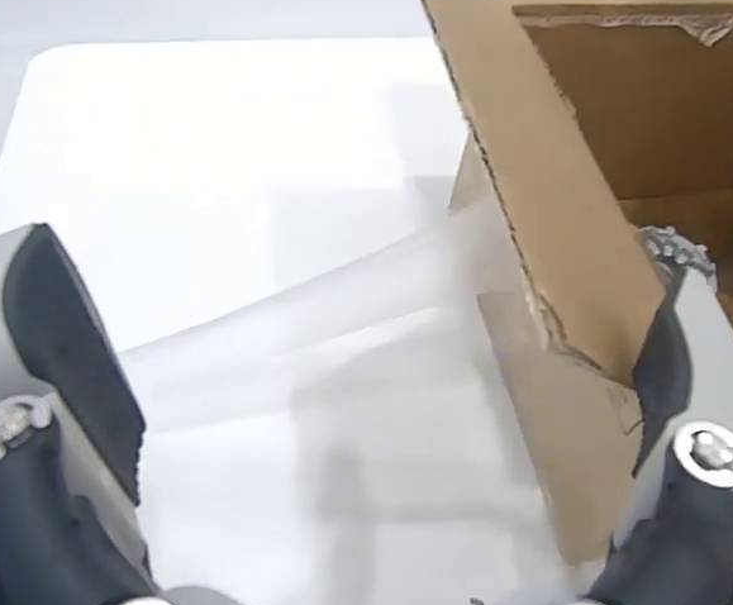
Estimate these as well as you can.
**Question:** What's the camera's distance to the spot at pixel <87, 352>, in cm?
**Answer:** approximately 10.3 centimeters

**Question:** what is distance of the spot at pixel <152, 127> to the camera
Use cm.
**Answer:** approximately 45.4 centimeters

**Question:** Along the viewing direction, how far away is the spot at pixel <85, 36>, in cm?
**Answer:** approximately 145.9 centimeters

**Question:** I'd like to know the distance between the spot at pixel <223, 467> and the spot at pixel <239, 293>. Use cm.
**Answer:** approximately 10.9 centimeters

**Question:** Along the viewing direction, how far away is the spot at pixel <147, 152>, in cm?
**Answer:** approximately 43.9 centimeters

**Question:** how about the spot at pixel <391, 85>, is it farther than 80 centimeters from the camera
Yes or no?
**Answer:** no

